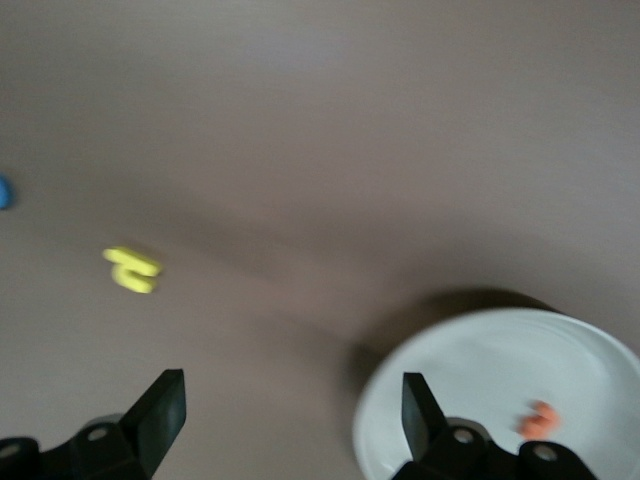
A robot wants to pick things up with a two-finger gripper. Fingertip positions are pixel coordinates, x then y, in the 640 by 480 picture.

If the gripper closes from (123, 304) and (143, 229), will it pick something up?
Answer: Yes

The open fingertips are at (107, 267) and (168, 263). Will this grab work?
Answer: Yes

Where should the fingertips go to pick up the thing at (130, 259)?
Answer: [[125, 294], [141, 240]]

